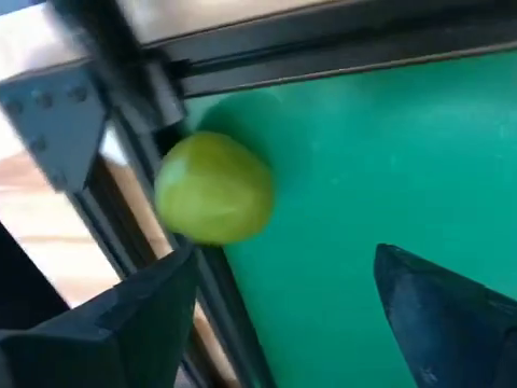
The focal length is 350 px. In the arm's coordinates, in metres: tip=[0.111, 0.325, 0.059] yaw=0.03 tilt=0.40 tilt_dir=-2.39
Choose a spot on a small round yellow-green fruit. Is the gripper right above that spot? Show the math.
Small round yellow-green fruit: at (213, 182)
Spot straight below the gripper: (322, 160)
Error right in the image: about -0.037 m
Error up in the image: about 0.005 m, ignoring height (the point only appears below the landing spot because of the viewpoint)
Image right, in the arm's axes = (cos(yaw), sin(yaw)) = (cos(0.03), sin(0.03)) = (1.000, 0.030)
Image up, in the arm's axes = (-sin(yaw), cos(yaw)) = (-0.030, 1.000)
Move = error right * image right + error up * image up = -0.037 * (1.000, 0.030) + 0.005 * (-0.030, 1.000) = (-0.037, 0.004) m
New position = tip + move = (0.111, 0.325) + (-0.037, 0.004) = (0.074, 0.329) m
Distance to move = sqrt((-0.037)^2 + 0.004^2) = 0.037 m
Lined up (within 0.02 m)? 0.037 >= 0.02, so no
